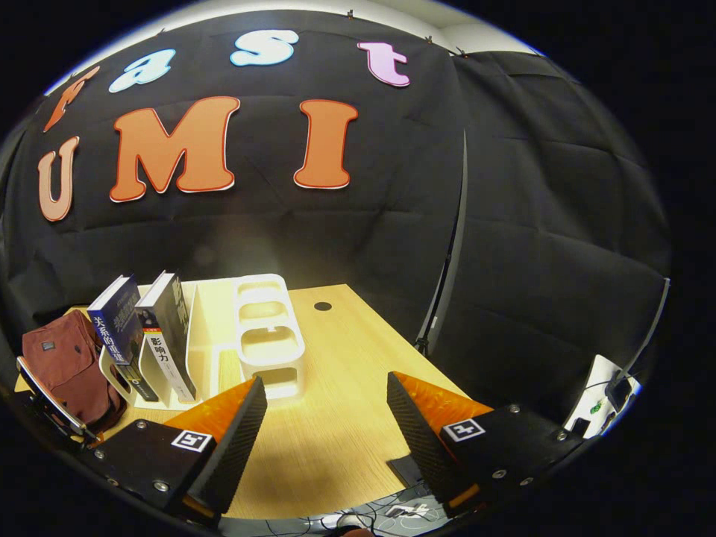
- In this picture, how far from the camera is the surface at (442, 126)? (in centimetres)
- about 69.7 cm
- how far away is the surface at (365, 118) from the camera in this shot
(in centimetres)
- about 58.2 cm
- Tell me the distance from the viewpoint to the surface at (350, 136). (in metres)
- about 0.587 m
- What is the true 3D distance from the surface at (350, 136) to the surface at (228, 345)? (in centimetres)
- about 69.5 cm
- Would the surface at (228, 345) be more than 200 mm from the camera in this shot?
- yes
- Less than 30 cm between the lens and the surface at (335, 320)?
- no
